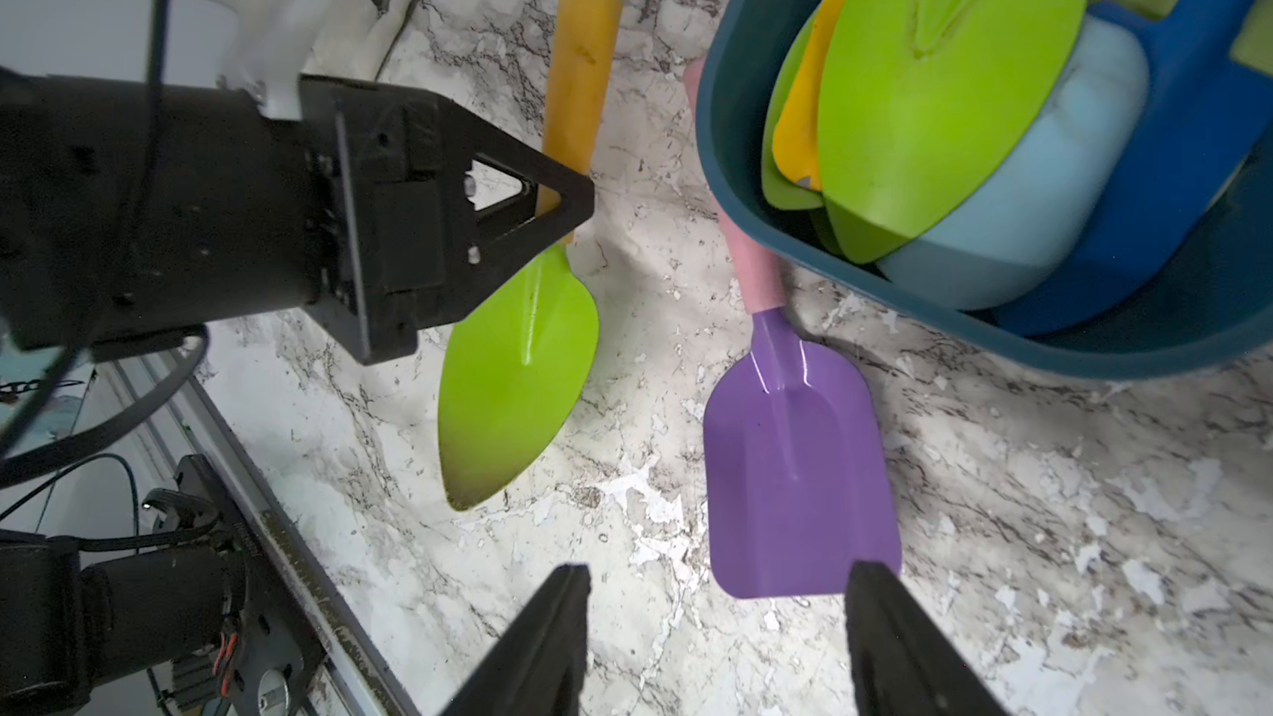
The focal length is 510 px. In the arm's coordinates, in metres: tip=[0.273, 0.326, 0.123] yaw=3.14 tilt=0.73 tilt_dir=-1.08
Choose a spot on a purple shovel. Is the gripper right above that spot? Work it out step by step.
Purple shovel: at (799, 490)
Where the gripper would land: (815, 501)
Gap right in the picture ≈ -0.007 m
Gap up in the picture ≈ 0.003 m
Picture right, in the arm's axes = (cos(yaw), sin(yaw)) = (cos(3.14), sin(3.14)) = (-1.000, 0.002)
Picture up, in the arm's axes = (-sin(yaw), cos(yaw)) = (-0.002, -1.000)
Move = gap right × picture right + gap up × picture up = -0.007 × (-1.000, 0.002) + 0.003 × (-0.002, -1.000) = (0.007, -0.003) m
Target = tip + move = (0.273, 0.326) + (0.007, -0.003) = (0.280, 0.323) m
Length of the move = √(0.007² + (-0.003)²) = 0.008 m
Lined up (within 0.02 m)? 0.008 < 0.02, so yes
